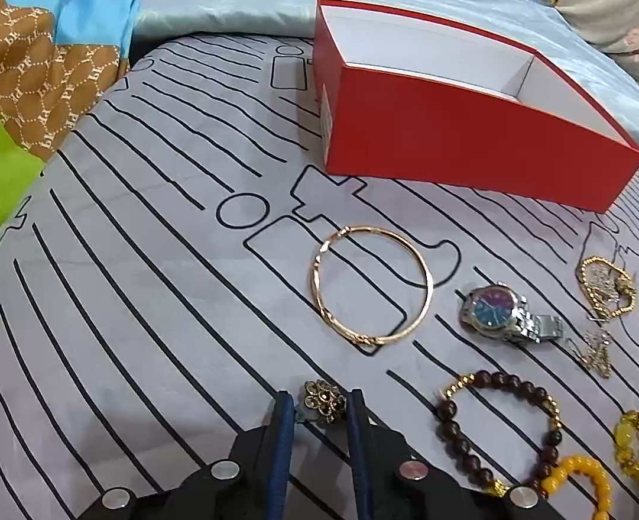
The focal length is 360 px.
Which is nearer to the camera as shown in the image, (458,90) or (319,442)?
(319,442)

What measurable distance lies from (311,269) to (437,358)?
0.066m

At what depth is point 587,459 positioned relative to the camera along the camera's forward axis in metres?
0.112

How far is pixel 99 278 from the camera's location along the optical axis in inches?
5.60

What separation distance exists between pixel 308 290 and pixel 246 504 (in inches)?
3.91

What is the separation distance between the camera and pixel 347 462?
0.113 metres

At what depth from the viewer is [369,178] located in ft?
0.660

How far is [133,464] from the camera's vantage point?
0.332ft

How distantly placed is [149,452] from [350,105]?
6.80 inches

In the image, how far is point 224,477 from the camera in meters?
0.066

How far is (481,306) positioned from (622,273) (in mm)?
144

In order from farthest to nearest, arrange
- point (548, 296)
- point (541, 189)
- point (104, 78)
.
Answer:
point (104, 78), point (541, 189), point (548, 296)

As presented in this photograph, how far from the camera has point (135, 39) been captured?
0.310 m

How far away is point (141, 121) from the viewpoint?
21.7 cm

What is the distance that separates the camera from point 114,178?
0.181 m

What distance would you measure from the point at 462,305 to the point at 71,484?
0.182 meters

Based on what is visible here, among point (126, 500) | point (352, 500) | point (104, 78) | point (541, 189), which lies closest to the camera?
point (126, 500)

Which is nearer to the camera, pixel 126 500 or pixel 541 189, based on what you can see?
pixel 126 500

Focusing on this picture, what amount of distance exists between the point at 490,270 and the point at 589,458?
0.355 ft

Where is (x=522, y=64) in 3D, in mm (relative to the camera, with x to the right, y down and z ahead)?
(198, -201, 282)

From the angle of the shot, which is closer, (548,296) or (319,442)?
(319,442)

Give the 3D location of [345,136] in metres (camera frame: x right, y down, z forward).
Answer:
(0.013, -0.065, 0.183)

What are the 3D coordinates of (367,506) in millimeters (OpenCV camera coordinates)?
(10, 50, 62)
